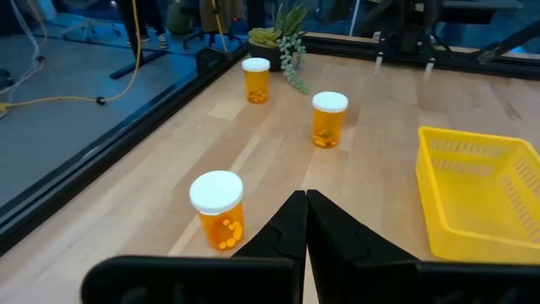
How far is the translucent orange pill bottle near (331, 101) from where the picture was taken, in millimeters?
359 millimeters

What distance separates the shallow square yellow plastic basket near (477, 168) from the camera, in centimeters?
33.1 centimeters

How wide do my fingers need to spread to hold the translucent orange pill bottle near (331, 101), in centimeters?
3.9 centimeters

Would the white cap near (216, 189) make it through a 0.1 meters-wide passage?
yes

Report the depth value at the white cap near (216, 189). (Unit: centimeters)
24.2 centimeters

